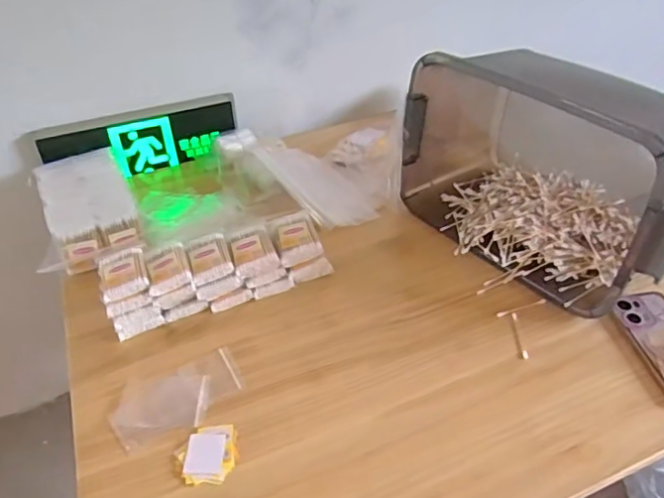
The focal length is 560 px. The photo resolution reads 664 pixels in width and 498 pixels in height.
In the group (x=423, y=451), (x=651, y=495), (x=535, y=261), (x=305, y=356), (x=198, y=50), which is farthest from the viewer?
(x=198, y=50)

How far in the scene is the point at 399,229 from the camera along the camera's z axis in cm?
84.6

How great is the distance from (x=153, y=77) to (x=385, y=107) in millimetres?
472

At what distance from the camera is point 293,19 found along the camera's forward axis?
1.00 meters

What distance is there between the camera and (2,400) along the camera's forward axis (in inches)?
60.45

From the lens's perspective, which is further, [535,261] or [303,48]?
[303,48]

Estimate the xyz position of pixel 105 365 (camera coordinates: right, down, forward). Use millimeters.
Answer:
(-276, 142, 681)

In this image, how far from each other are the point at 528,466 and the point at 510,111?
1.884 ft

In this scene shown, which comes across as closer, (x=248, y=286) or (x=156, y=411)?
(x=156, y=411)

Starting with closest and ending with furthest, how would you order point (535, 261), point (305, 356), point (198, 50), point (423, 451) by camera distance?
point (423, 451) → point (305, 356) → point (535, 261) → point (198, 50)

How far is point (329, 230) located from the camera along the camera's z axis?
33.69 inches

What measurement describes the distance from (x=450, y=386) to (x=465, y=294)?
15.6cm

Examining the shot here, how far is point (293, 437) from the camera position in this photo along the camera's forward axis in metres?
0.61

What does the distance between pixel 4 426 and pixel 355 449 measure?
37.15 inches

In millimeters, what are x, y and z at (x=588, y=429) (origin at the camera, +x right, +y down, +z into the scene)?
(273, 191, 596)

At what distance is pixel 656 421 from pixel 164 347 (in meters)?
0.57

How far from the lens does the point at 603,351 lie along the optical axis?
0.68 m

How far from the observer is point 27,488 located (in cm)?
113.2

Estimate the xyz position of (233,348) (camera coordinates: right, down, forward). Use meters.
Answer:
(-0.124, 0.125, 0.705)

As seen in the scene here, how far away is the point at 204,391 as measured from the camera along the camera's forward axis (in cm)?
65.3

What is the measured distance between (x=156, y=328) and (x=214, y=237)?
143mm

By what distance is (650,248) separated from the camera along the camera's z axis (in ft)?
2.12
